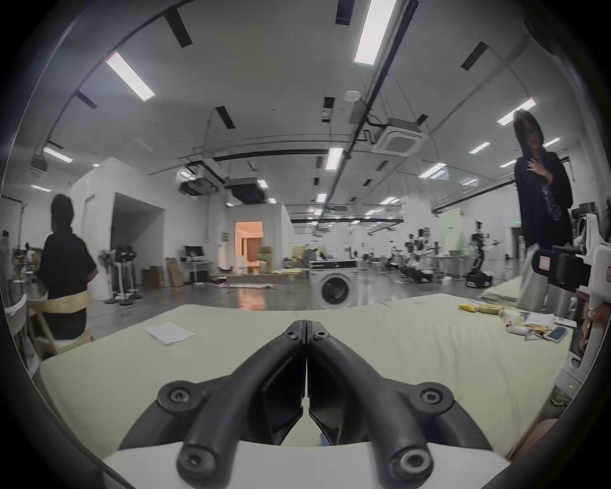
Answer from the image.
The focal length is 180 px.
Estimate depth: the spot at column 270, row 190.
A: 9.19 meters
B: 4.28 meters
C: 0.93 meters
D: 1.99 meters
A
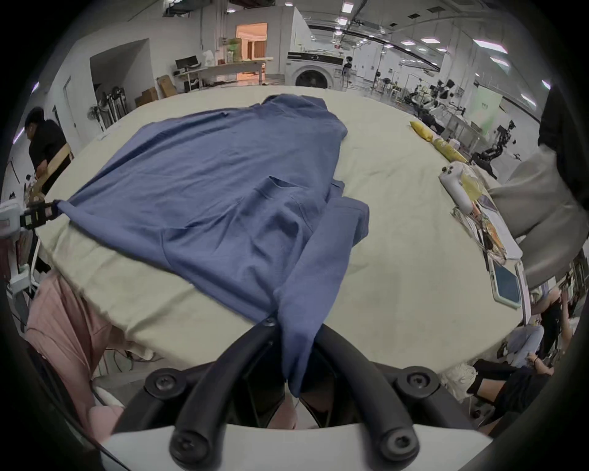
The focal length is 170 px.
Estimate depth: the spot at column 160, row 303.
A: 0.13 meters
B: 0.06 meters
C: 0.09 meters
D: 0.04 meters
A
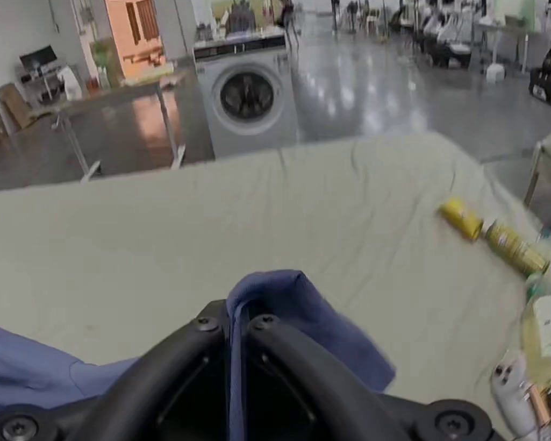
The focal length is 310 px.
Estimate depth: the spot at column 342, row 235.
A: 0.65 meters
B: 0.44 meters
A
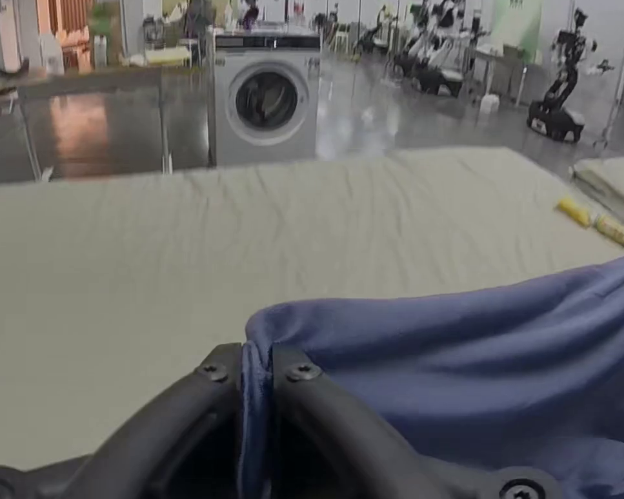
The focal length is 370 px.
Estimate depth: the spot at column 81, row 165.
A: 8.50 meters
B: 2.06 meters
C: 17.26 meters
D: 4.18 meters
B
